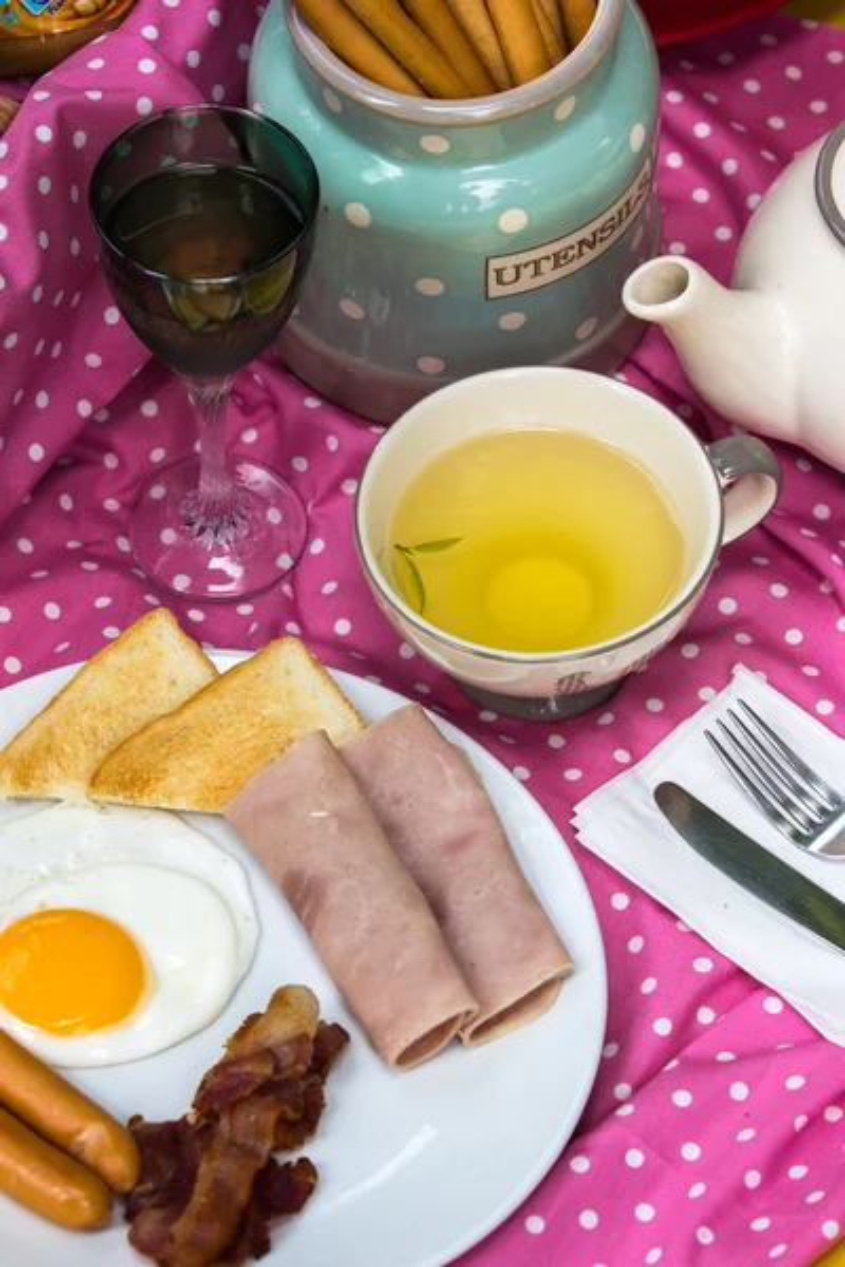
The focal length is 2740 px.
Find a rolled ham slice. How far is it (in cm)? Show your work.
Position in the image: (355, 900)
Opposite edges: (275, 761), (440, 1048)
Size in pixels = √((440 − 275)² + (1048 − 761)²) = 331 px
Physical size ≈ 9.3 cm
Depth = focal length × physical size / size in pixels = 2740 × 9.3 / 331 = 77.0 cm
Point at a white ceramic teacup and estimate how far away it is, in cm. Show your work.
Position in the image: (601, 414)
Opposite edges: (368, 579), (774, 457)
Size in pixels = √((774 − 368)² + (579 − 457)²) = 424 px
Physical size ≈ 12.8 cm
Depth = focal length × physical size / size in pixels = 2740 × 12.8 / 424 = 82.7 cm
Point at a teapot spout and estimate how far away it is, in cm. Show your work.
Position in the image: (721, 341)
Opposite edges: (647, 262), (793, 433)
Size in pixels = √((793 − 647)² + (433 − 262)²) = 225 px
Physical size ≈ 6.8 cm
Depth = focal length × physical size / size in pixels = 2740 × 6.8 / 225 = 82.8 cm
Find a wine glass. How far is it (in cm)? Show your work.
Position in the image: (210, 322)
Opposite edges: (201, 106), (218, 600)
Size in pixels = √((218 − 201)² + (600 − 106)²) = 494 px
Physical size ≈ 14.7 cm
Depth = focal length × physical size / size in pixels = 2740 × 14.7 / 494 = 81.5 cm
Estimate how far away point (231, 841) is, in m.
0.802
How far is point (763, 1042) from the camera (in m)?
0.793
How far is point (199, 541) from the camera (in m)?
0.888
